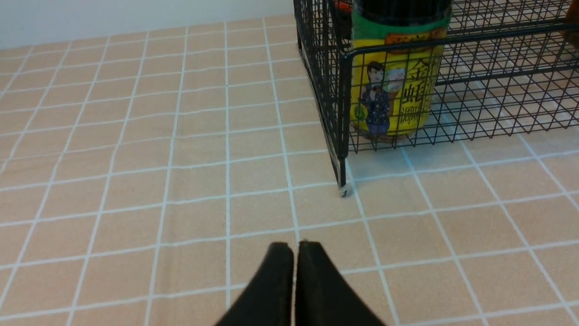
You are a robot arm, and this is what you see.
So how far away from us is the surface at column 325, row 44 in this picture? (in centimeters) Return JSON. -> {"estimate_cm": 29.3}
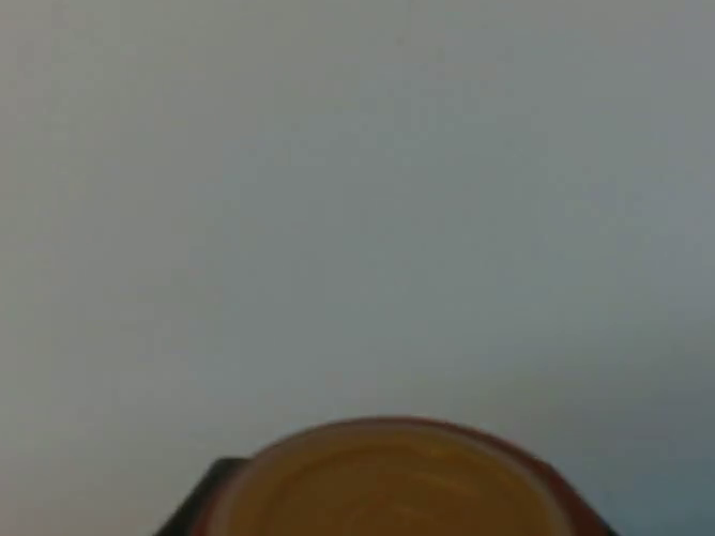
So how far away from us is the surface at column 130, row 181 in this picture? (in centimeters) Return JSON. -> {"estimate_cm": 20.3}
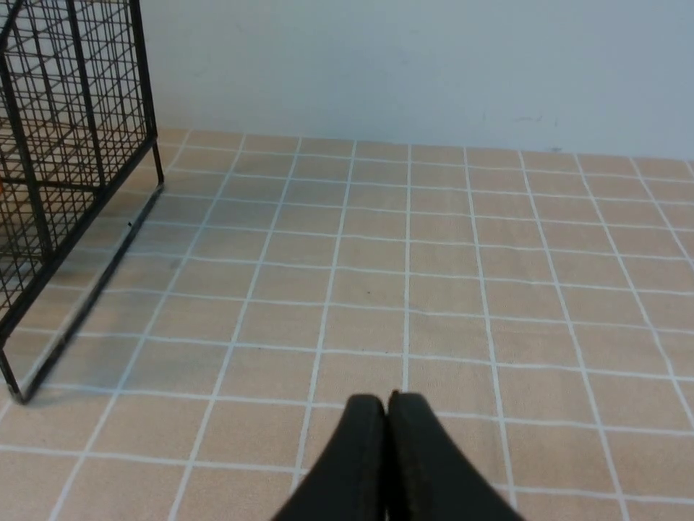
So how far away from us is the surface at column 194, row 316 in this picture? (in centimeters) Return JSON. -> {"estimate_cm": 39.3}
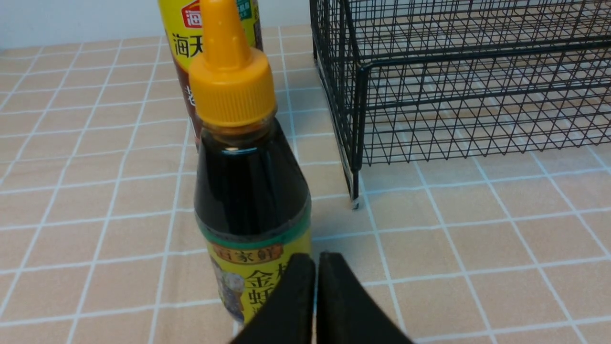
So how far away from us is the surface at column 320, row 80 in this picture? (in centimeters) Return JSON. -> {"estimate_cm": 46.9}
